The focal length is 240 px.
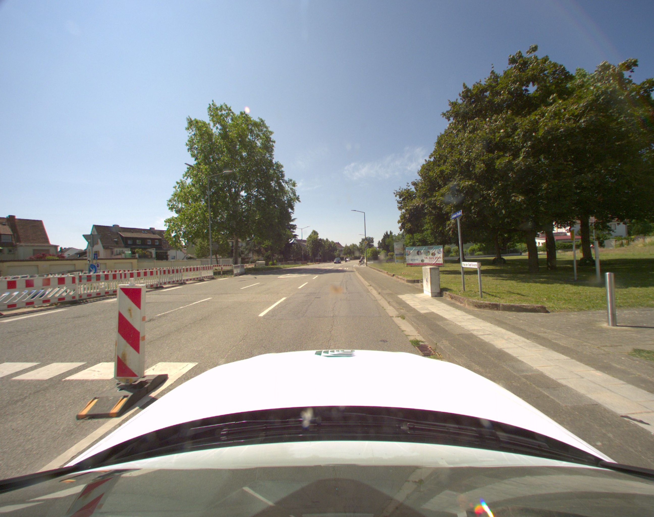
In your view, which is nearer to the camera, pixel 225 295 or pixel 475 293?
pixel 475 293

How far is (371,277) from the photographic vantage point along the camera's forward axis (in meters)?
17.7

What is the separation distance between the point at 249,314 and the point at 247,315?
0.06 meters

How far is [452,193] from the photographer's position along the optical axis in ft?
34.0

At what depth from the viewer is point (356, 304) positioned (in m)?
7.84

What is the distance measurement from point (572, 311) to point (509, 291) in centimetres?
215

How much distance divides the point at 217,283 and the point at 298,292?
8.01m

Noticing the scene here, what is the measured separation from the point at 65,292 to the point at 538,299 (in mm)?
15863

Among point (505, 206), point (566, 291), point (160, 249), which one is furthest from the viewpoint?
point (160, 249)

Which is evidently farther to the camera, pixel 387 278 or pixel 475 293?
pixel 387 278

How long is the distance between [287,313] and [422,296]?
177 inches

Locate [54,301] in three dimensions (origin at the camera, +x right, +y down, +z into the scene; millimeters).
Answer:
(-9738, 1524, 8607)

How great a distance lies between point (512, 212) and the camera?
9.09m

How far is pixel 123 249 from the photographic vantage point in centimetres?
5644

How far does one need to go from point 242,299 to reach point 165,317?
121 inches

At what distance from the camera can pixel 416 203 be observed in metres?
14.1

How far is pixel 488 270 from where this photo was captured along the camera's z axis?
17077mm

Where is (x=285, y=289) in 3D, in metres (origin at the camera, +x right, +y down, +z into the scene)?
(-2.31, 1.59, 12.32)

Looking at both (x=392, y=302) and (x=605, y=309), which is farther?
(x=392, y=302)

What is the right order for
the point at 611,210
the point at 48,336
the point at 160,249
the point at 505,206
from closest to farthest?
1. the point at 48,336
2. the point at 505,206
3. the point at 611,210
4. the point at 160,249

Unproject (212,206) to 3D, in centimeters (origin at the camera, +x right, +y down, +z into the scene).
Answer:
(-1310, -550, 2692)

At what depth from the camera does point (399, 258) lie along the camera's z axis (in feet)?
108

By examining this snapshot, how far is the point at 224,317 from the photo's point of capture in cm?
645
